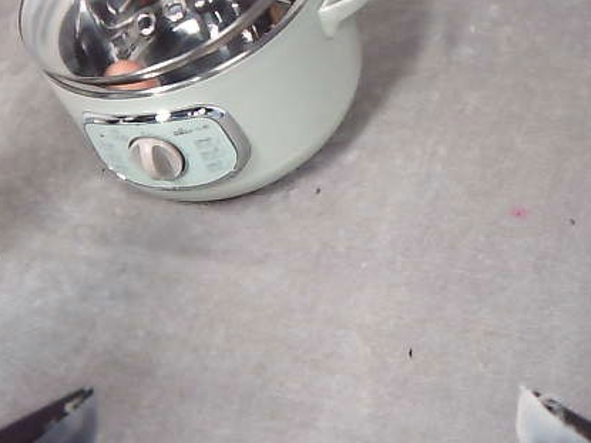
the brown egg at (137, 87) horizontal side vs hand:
left
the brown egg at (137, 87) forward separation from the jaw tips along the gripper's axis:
32.8 cm
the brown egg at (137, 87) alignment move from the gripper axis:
left by 12.1 cm, up by 3.8 cm
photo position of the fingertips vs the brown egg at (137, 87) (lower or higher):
lower
